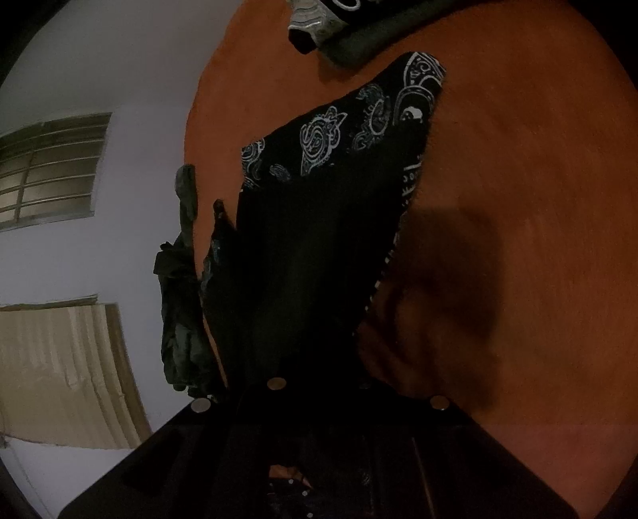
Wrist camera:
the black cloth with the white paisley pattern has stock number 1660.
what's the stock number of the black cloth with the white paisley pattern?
its stock number is 1660.
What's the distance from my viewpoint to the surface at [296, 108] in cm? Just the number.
23.6
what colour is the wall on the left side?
the wall is a pale greyish white.
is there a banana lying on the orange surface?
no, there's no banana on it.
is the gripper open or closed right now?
i can't tell for sure, since the dark parts at the bottom of the view blend together.
